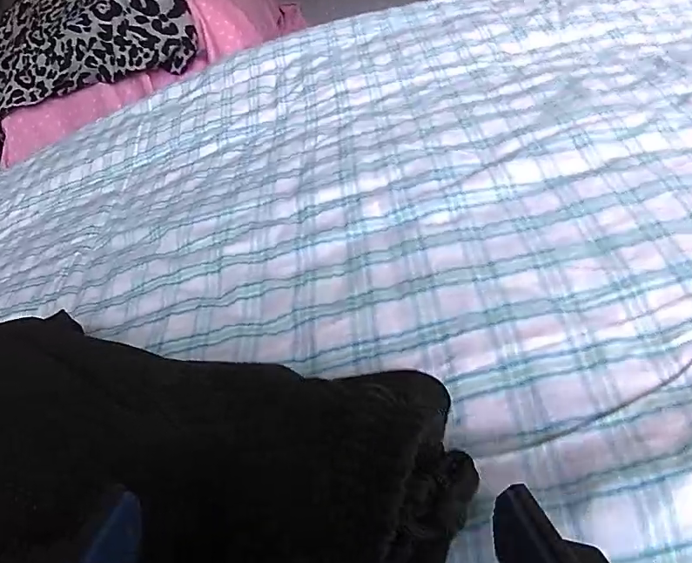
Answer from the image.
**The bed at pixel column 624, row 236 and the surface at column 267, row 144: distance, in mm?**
About 338 millimeters.

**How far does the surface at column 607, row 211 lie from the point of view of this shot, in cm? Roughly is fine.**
Depth: 27 centimeters.

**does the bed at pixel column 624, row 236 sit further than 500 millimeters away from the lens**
no

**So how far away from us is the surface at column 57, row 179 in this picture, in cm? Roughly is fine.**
Around 61 centimeters.

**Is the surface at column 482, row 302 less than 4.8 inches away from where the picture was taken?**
no

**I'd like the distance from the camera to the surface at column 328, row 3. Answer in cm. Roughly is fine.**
Roughly 171 centimeters from the viewpoint.

